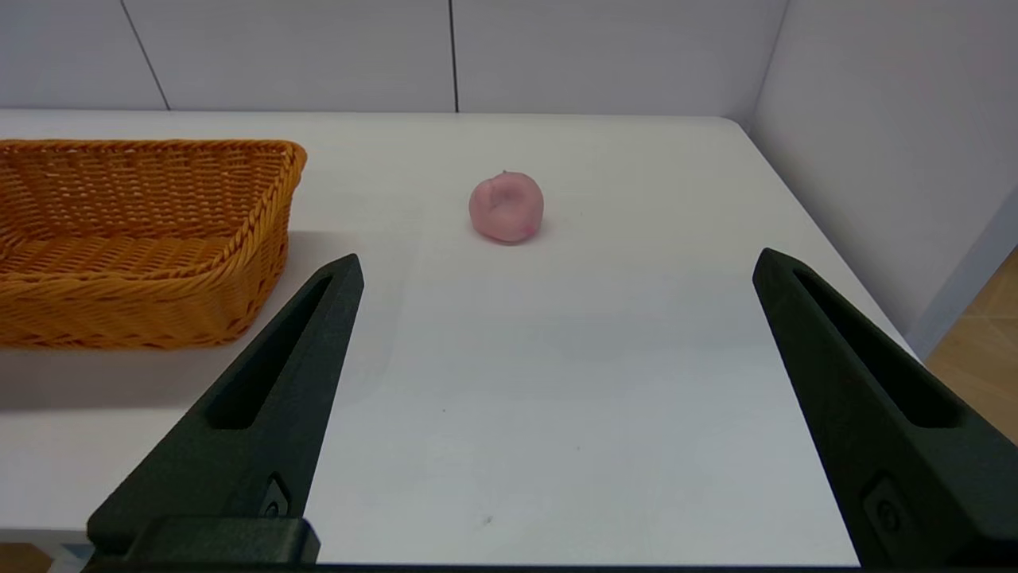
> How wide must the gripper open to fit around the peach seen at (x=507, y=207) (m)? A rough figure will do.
0.07 m
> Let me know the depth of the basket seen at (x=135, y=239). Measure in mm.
456 mm
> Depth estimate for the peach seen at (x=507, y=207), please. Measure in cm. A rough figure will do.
45 cm
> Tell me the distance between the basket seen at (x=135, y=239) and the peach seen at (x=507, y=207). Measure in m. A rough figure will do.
0.33 m
